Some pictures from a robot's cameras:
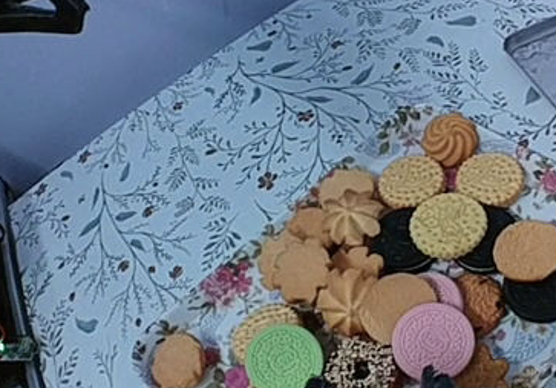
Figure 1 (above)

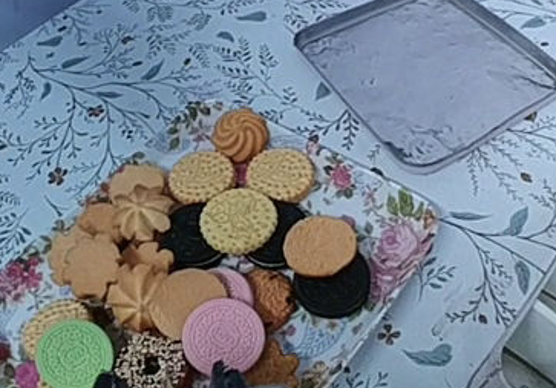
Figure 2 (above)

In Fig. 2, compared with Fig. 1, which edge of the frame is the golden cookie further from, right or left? right
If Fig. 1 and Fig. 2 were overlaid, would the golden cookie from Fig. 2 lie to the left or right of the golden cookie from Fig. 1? left
